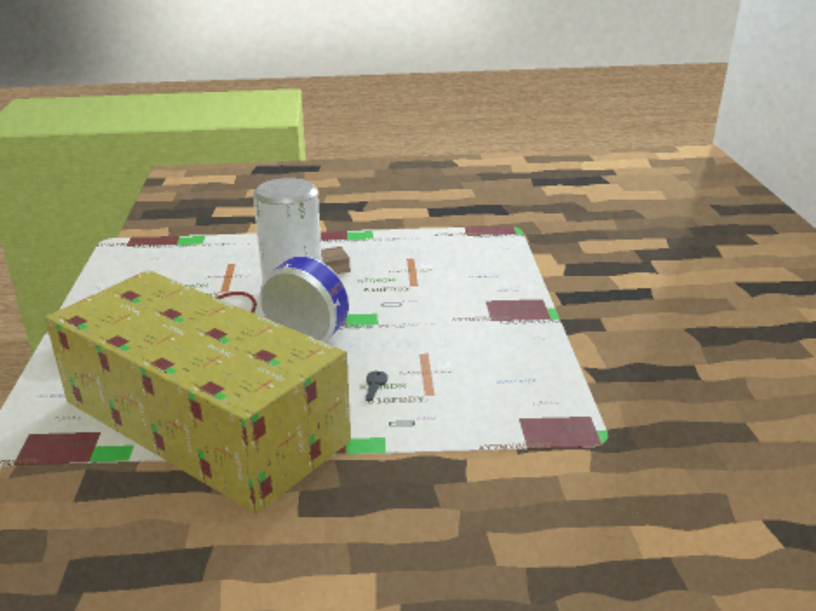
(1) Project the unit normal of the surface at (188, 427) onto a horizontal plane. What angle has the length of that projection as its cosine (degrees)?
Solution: 0
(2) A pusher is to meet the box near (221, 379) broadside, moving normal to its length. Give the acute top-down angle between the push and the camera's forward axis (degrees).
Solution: 36
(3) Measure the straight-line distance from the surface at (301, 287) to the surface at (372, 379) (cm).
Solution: 11.0
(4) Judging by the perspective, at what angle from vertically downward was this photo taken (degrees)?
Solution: 61
